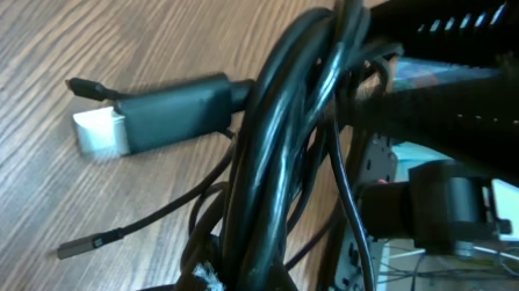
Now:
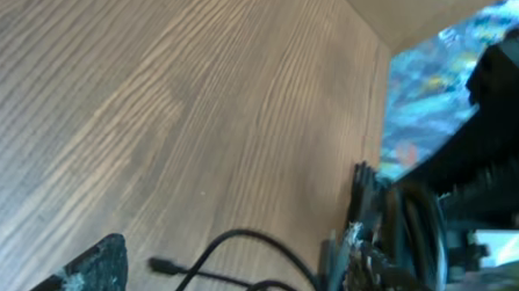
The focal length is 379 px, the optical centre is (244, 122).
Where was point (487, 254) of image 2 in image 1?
[508, 231]
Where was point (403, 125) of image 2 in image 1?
hidden
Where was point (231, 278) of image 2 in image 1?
hidden
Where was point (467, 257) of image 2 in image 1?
[481, 232]
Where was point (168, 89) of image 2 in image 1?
[116, 26]
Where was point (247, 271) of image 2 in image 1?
hidden
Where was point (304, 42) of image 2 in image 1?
out of view
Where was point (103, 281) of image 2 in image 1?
on the gripper
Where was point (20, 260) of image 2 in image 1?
out of view
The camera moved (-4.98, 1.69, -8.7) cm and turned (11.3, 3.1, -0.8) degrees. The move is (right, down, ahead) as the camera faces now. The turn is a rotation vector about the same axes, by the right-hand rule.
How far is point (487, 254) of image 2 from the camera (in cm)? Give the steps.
In image 1: (508, 231)
Lens distortion: small
Without the rotation = (508, 231) rotated by (-11.3, -3.1, 0.8) degrees = (496, 316)
Disparity in y = 316 − 254 = 62 px
Pixels from centre = 316 − 122 = 194 px
Depth = (focal length × move down − pixels from centre × move ahead) ÷ disparity = (379 × 1.69 − 194 × (-8.7)) ÷ 62 = (640.51 − (-1687.8)) ÷ 62 = 2328.31 ÷ 62 = 37.6 cm
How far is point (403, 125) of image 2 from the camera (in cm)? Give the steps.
In image 1: hidden, so can't triangulate
Estimated depth ≈ 107.2 cm
